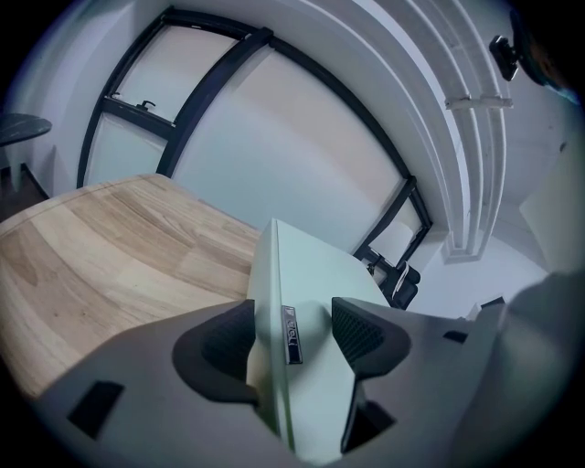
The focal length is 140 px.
[INFO] range to point <413, 228>: 133.6 centimetres
[INFO] point <200, 139> distance from lens: 61.5 centimetres
[INFO] est. distance point <413, 228> to point <363, 120>: 133.0 centimetres
